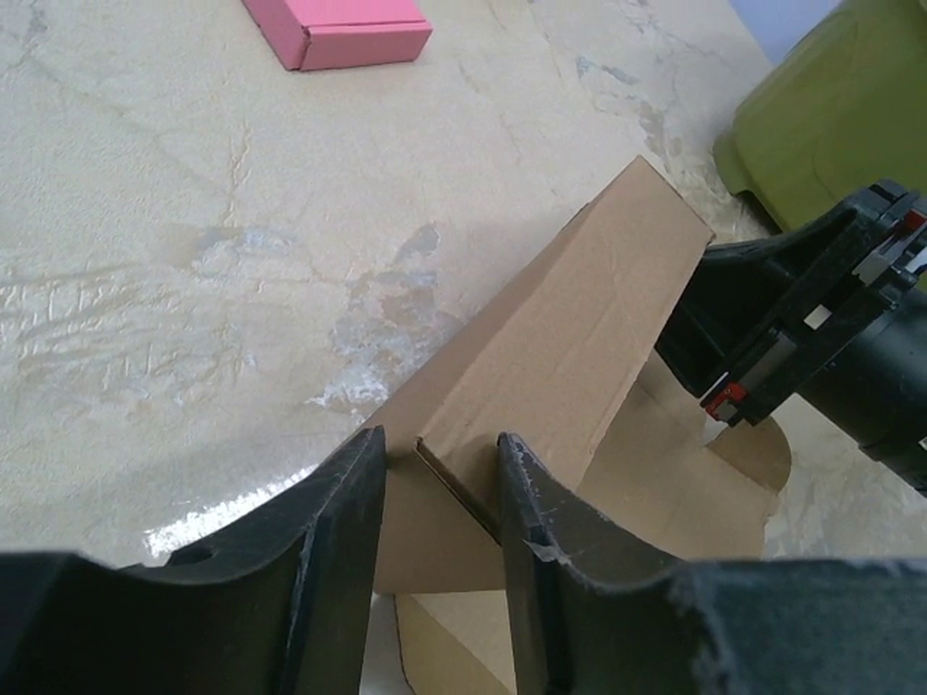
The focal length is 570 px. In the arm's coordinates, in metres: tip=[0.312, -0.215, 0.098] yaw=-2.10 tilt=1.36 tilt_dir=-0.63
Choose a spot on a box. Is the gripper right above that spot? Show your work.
Box: pixel (313, 35)
Where the gripper would land: (441, 445)
Gap right in the image ≈ -0.051 m
Gap up in the image ≈ 0.222 m
Image right, in the arm's axes = (cos(yaw), sin(yaw)) = (cos(-2.10), sin(-2.10)) = (-0.505, -0.863)
Image up, in the arm's axes = (-sin(yaw), cos(yaw)) = (0.863, -0.505)
Move = gap right × image right + gap up × image up = -0.051 × (-0.505, -0.863) + 0.222 × (0.863, -0.505) = (0.217, -0.068) m
New position = tip + move = (0.312, -0.215) + (0.217, -0.068) = (0.529, -0.283) m
Length of the move = √(0.217² + (-0.068)²) = 0.227 m
Lined up (within 0.02 m)? 0.227 ≥ 0.02, so no
